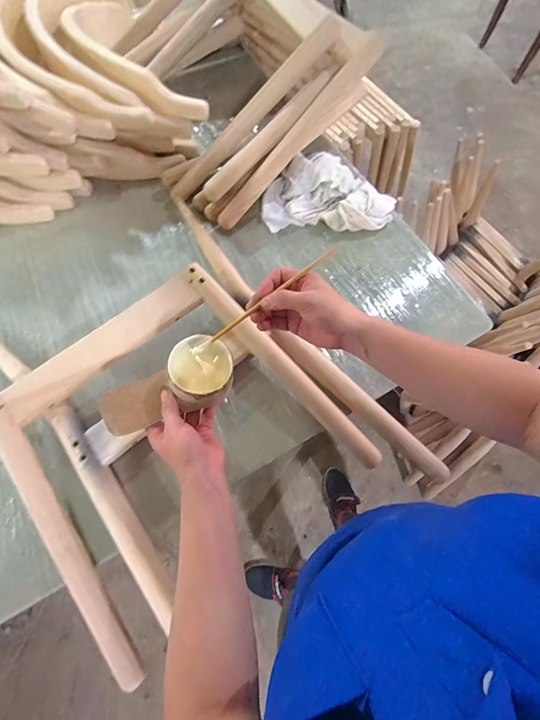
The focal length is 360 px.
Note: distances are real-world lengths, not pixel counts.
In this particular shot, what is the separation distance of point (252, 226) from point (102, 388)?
413mm

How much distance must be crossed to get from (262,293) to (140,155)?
1.690 feet

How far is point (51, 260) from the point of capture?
26.72 inches

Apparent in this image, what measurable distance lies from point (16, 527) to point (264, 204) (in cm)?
69.3

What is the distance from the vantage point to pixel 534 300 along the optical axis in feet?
2.885

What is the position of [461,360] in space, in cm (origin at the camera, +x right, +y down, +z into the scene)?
(19.7, 0.1, 36.9)

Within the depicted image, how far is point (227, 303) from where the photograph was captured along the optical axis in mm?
573

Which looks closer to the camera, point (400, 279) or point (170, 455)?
point (170, 455)

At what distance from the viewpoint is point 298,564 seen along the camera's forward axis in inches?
46.33

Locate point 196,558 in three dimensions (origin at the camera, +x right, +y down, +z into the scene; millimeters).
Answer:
(-72, 193, 352)

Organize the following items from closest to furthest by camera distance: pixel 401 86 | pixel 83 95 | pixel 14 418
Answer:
pixel 14 418 < pixel 83 95 < pixel 401 86

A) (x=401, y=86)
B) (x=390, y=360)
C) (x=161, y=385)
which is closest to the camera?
(x=390, y=360)

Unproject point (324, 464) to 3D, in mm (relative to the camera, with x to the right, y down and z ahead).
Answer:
(203, 389, 1331)

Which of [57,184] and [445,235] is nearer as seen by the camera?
[57,184]

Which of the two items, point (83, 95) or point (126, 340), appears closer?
point (126, 340)

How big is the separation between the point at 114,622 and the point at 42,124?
2.617 ft

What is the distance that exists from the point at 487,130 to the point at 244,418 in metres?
2.647

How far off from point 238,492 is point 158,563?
81.0cm

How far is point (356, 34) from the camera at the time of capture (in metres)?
0.634

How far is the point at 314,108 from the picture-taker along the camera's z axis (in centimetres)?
64.8

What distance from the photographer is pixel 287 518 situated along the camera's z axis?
1.261 m

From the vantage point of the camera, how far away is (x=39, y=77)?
628 millimetres

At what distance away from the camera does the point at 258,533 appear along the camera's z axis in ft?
4.041
